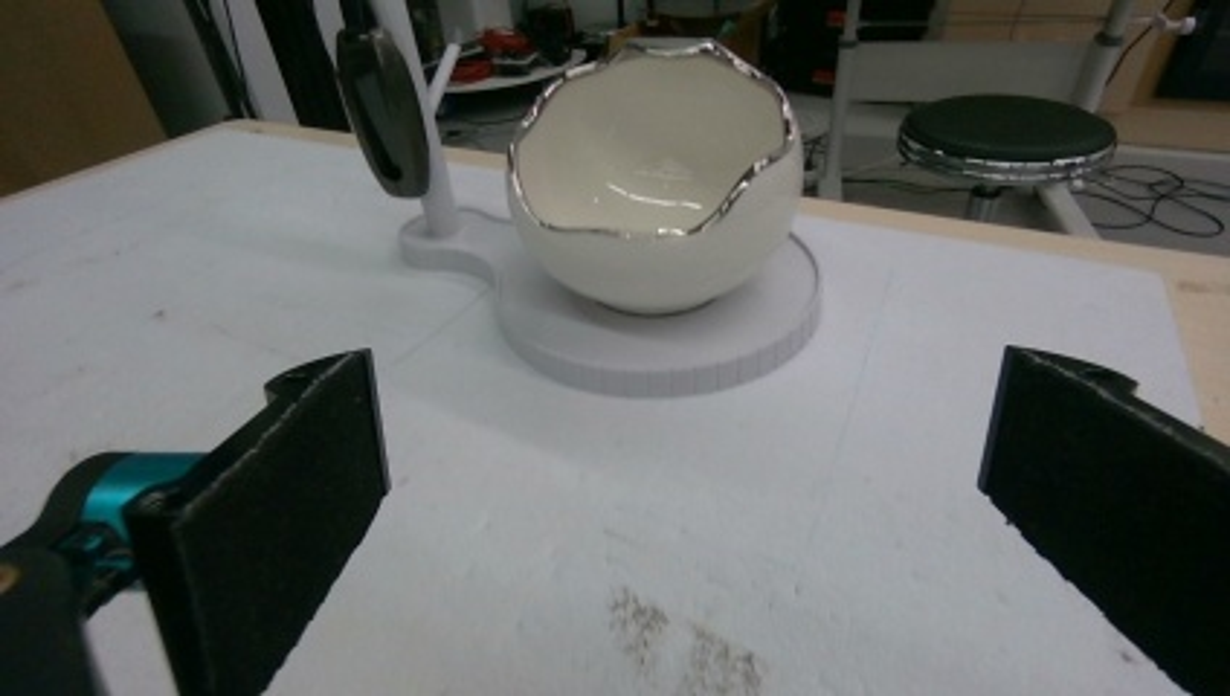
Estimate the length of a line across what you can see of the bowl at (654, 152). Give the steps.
True size ≈ 12.6 cm
Edge pixels: (655, 47), (655, 311)
Size in pixels = 311 − 47 = 264 px
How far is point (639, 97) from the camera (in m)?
0.32
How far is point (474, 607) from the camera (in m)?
0.20
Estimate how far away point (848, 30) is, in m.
1.69
